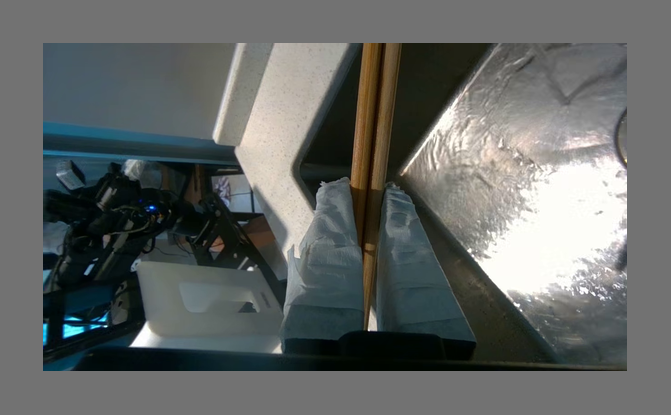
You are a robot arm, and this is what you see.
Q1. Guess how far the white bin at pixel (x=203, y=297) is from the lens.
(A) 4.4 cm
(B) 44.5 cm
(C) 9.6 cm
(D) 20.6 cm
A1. (B) 44.5 cm

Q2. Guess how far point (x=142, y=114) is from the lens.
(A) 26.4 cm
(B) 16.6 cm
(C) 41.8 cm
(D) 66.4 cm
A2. (C) 41.8 cm

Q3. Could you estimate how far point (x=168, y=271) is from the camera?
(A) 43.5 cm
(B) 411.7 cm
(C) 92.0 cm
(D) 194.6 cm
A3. (A) 43.5 cm

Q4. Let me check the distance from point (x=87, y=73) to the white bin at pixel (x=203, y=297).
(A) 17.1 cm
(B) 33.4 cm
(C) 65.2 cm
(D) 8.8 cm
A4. (B) 33.4 cm

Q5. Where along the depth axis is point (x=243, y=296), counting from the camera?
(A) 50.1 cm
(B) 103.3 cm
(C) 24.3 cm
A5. (A) 50.1 cm

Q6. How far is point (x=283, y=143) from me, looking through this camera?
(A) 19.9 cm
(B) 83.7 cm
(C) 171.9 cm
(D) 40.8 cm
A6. (D) 40.8 cm

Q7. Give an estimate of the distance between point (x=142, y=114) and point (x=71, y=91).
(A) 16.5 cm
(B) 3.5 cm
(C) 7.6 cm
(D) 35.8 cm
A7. (C) 7.6 cm

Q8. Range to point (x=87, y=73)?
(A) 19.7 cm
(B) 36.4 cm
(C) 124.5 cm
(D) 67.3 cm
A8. (B) 36.4 cm

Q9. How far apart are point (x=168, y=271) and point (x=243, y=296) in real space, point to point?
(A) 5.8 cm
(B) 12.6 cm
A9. (B) 12.6 cm

